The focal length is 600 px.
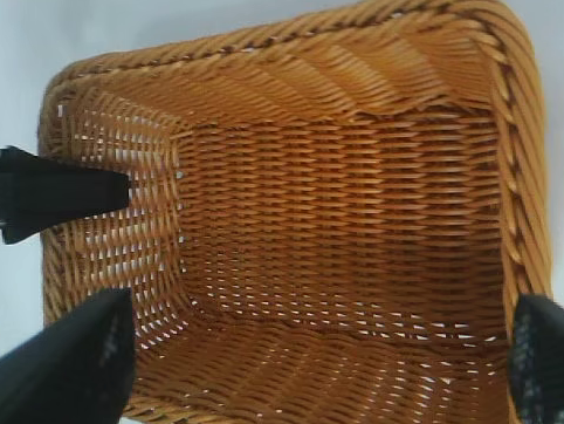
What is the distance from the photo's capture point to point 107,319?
0.109 m

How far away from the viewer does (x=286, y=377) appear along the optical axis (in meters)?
0.311

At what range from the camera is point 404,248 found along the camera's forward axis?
1.004 ft

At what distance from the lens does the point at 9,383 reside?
8.6 centimetres

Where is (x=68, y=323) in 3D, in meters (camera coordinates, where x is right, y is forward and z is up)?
(-0.035, 0.104, -0.018)

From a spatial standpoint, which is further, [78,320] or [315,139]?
[315,139]

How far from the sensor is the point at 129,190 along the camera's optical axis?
0.379 meters

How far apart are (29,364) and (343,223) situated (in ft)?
0.815

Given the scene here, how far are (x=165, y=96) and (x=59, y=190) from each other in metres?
0.078

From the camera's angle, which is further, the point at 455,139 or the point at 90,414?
the point at 455,139

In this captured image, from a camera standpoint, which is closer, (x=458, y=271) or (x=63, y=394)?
(x=63, y=394)

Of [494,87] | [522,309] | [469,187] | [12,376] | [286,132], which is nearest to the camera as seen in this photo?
[12,376]

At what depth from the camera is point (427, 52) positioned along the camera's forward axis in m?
0.216

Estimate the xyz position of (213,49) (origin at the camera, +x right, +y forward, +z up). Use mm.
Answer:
(-31, 274, 74)

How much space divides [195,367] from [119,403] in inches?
9.06

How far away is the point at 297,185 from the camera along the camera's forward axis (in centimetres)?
34.8

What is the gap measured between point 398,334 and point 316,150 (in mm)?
109

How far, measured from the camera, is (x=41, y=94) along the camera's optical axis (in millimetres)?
531

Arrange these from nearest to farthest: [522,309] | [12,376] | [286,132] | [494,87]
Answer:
[12,376] < [522,309] < [494,87] < [286,132]

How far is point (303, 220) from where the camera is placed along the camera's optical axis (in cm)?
34.8

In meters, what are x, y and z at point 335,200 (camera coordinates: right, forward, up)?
(0.030, 0.331, 0.006)

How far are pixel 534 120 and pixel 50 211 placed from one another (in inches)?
9.64

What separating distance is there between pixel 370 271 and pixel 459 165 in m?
0.076
